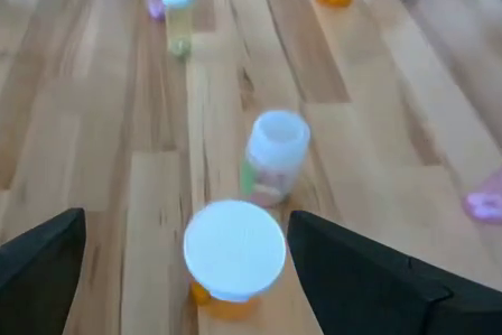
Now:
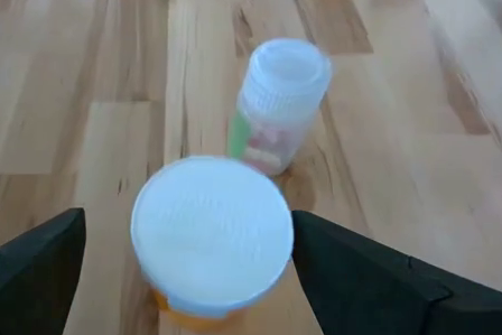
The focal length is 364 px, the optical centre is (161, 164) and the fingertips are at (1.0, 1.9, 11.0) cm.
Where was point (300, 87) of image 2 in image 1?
[290, 145]
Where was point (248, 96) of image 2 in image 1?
[252, 150]
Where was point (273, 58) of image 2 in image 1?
[269, 125]
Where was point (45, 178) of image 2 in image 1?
[103, 214]
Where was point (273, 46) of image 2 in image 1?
[268, 117]
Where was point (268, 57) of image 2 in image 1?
[265, 124]
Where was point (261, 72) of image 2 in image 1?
[261, 134]
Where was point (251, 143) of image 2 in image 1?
[257, 181]
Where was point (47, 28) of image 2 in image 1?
[90, 91]
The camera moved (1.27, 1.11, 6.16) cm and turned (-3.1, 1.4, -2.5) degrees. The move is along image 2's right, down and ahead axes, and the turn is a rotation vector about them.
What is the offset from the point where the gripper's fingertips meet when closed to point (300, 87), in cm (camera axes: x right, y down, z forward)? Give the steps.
Same point in image 1: (290, 145)
Lens distortion: small
With the camera's turn undone = (290, 145) rotated by (3.1, -1.4, 2.5) degrees = (282, 131)
Shift in y = 131 - 87 = 44 px
Pixels from centre = 131 - 164 = -33 px
Depth = (focal length · move down - pixels from centre · move ahead) / shift = (364 · 1.11 - (-33) · 6.16) / 44 = (404.04 - (-203.28)) / 44 = 607.32 / 44 = 13.8 cm
Right of the camera = (x - centre x) · depth / focal length = (300 - 161) · 13.8 / 364 = 5.3 cm
Down from the camera = (y - centre y) · depth / focal length = (87 - 164) · 13.8 / 364 = -2.9 cm
Offset = (right, down, depth) - fingertips = (5.3, -2.9, 13.8) - (1.0, 1.9, 11.0) = (4.3, -4.8, 2.8) cm
Between the fingers? no
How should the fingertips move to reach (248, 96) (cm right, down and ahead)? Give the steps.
Same point in image 1: (252, 150)
Lens distortion: small
With the camera's turn undone = (252, 150) rotated by (3.1, -1.4, 2.5) degrees = (244, 134)
Shift in y = 134 - 96 = 38 px
Pixels from centre = 134 - 164 = -30 px
Depth = (focal length · move down - pixels from centre · move ahead) / shift = (364 · 1.11 - (-30) · 6.16) / 38 = (404.04 - (-184.8)) / 38 = 588.84 / 38 = 15.5 cm
Right of the camera = (x - centre x) · depth / focal length = (248 - 161) · 15.5 / 364 = 3.7 cm
Down from the camera = (y - centre y) · depth / focal length = (96 - 164) · 15.5 / 364 = -2.9 cm
Offset = (right, down, depth) - fingertips = (3.7, -2.9, 15.5) - (1.0, 1.9, 11.0) = (2.7, -4.8, 4.5) cm
Between the fingers? no
